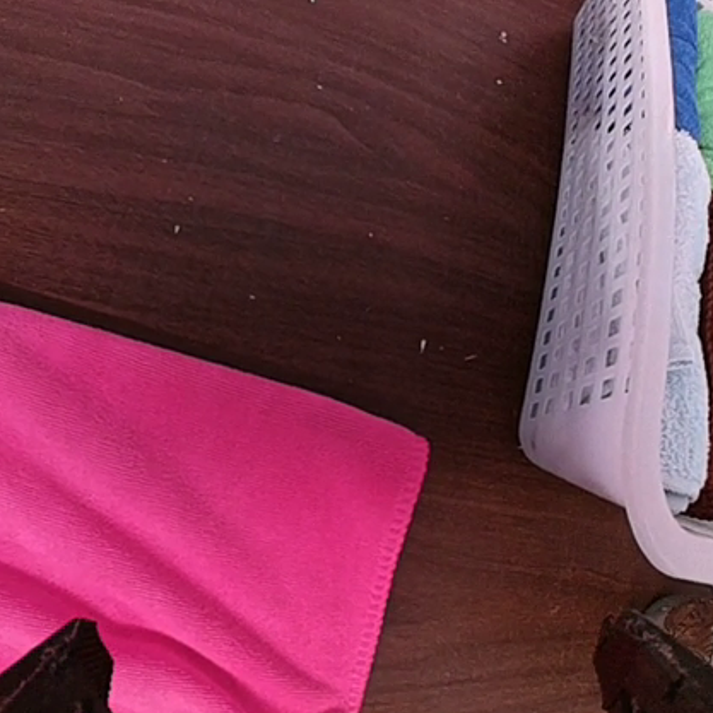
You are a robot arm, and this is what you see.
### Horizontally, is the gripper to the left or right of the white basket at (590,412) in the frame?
Left

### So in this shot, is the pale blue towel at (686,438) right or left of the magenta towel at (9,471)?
Right

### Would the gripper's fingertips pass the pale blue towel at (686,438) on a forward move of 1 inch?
No

